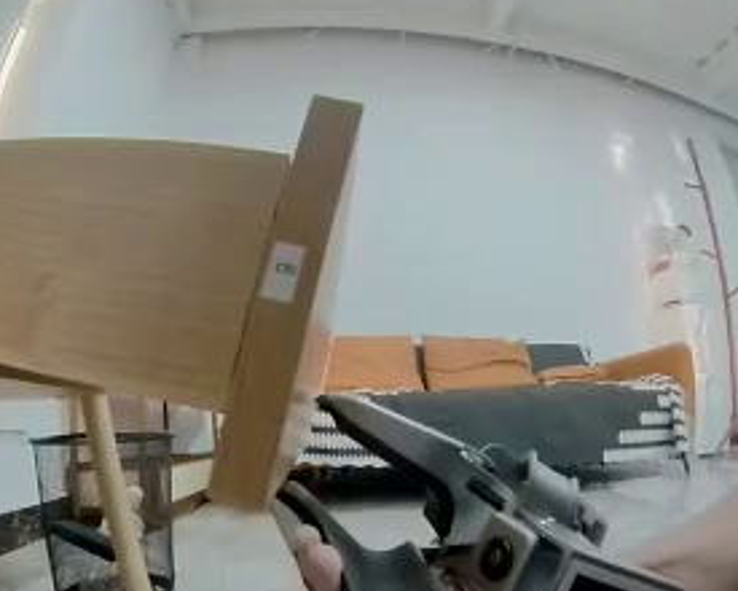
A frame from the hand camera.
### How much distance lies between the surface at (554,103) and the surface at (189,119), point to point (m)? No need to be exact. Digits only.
2.26

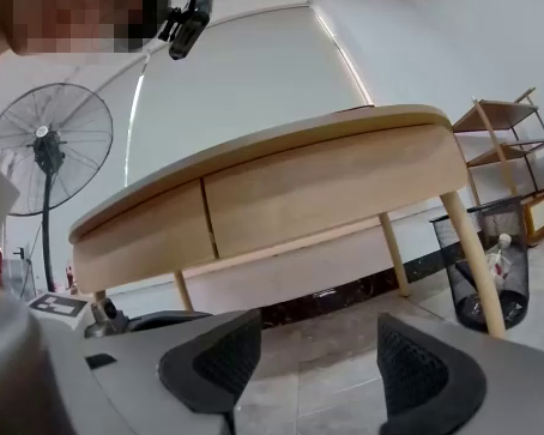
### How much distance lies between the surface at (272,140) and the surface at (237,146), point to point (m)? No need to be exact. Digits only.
0.04

